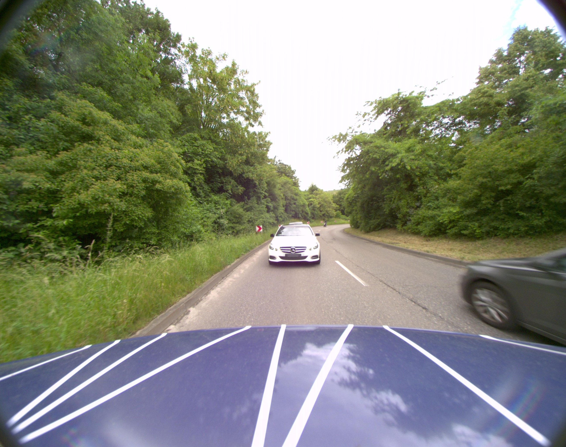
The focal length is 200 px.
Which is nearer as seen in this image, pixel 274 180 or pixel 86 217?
pixel 86 217

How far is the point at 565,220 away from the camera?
6.36 meters

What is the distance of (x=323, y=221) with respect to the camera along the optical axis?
179 ft

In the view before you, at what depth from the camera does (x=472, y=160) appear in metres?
7.23

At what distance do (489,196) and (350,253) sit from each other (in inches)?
236

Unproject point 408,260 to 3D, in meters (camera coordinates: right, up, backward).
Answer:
(4.98, -1.38, -7.99)

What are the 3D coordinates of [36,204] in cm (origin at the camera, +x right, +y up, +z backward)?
(-499, 43, -401)

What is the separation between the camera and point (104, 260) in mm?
5120

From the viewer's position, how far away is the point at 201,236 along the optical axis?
939cm

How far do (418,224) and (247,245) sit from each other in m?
10.3

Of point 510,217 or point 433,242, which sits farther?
point 433,242

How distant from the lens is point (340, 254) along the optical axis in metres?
9.87

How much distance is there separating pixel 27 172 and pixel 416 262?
35.7 ft

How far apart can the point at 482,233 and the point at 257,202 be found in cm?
1663

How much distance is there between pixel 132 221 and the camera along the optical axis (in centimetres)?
503

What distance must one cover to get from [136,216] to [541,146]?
490 inches

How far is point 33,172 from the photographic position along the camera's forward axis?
3.89 metres

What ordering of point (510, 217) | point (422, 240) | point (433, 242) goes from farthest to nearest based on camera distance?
point (422, 240)
point (433, 242)
point (510, 217)

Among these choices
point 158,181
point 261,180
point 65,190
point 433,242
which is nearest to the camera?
point 65,190

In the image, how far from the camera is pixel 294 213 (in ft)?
151

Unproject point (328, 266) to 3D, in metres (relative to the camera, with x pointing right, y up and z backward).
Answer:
(1.64, -1.50, -7.37)

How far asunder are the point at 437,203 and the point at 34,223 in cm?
1569

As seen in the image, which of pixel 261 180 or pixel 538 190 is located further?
pixel 261 180
